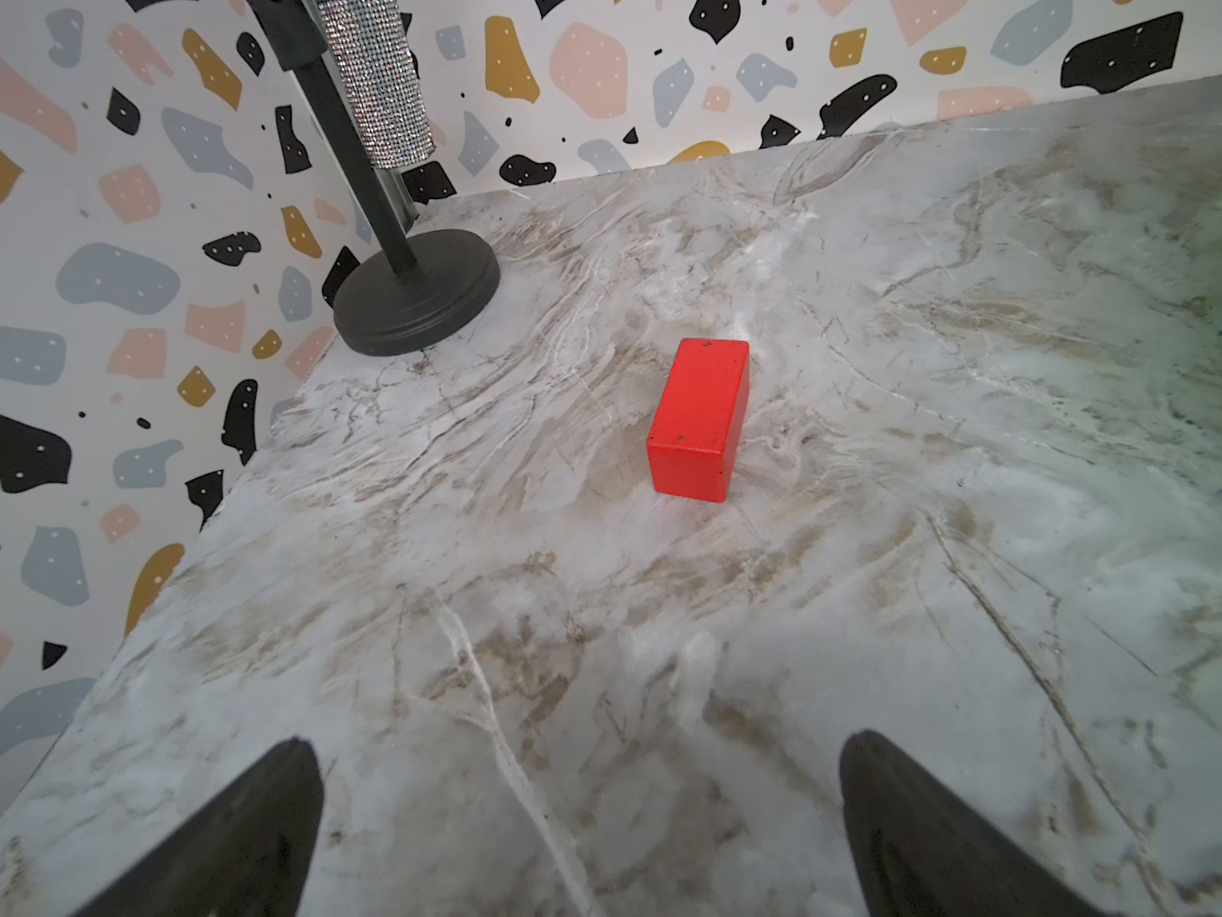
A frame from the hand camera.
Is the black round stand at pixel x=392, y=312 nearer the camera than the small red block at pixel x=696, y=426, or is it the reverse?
the small red block
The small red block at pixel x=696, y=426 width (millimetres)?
31 millimetres
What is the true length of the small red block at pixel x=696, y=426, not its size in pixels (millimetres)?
62 millimetres
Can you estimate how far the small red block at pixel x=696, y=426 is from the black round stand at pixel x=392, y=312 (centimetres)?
20.9 centimetres
